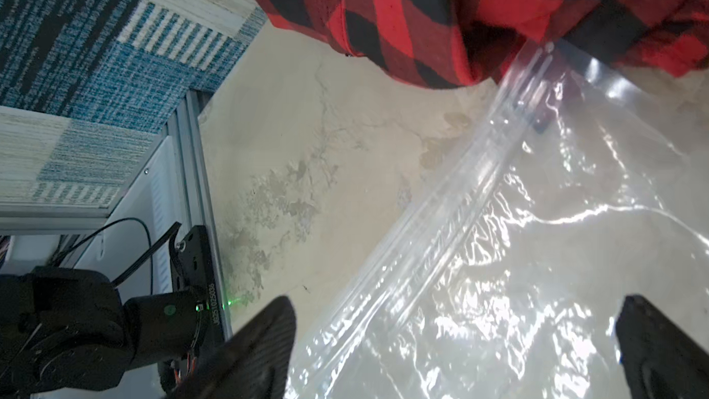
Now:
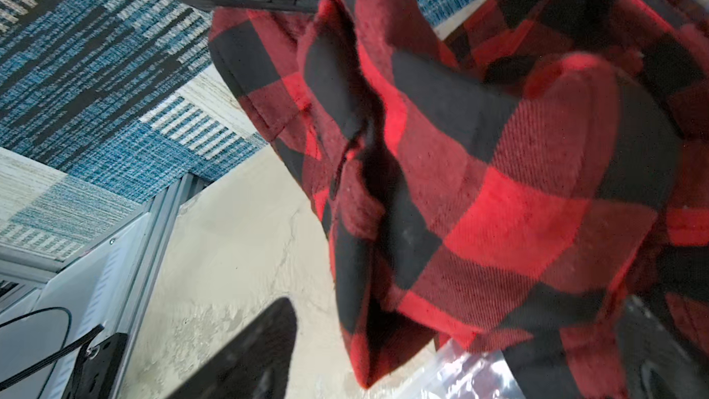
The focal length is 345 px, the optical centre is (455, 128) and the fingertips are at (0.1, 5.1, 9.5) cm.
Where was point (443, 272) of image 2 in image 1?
out of view
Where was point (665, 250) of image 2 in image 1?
out of view
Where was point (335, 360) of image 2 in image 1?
[407, 150]
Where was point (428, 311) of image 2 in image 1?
out of view
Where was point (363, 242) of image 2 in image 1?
out of view
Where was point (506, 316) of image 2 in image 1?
out of view
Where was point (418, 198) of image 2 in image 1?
out of view
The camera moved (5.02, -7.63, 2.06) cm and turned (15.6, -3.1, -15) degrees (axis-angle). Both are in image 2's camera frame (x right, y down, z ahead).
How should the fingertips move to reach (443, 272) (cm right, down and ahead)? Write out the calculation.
Match in image 1: out of view, so can't triangulate
Depth ≈ 13.0 cm
Right of the camera ≈ -0.5 cm
Down from the camera ≈ 5.1 cm
From the fingertips = (right, down, depth) - fingertips = (-0.5, 5.1, 13.0) - (0.1, 5.1, 9.5) = (-0.6, 0.0, 3.5) cm
Between the fingers? no
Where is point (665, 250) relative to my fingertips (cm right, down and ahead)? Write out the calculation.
Match in image 1: out of view, so can't triangulate
Depth ≈ 15.5 cm
Right of the camera ≈ 9.4 cm
Down from the camera ≈ 5.1 cm
From the fingertips = (right, down, depth) - fingertips = (9.4, 5.1, 15.5) - (0.1, 5.1, 9.5) = (9.3, 0.0, 6.0) cm
Between the fingers? no
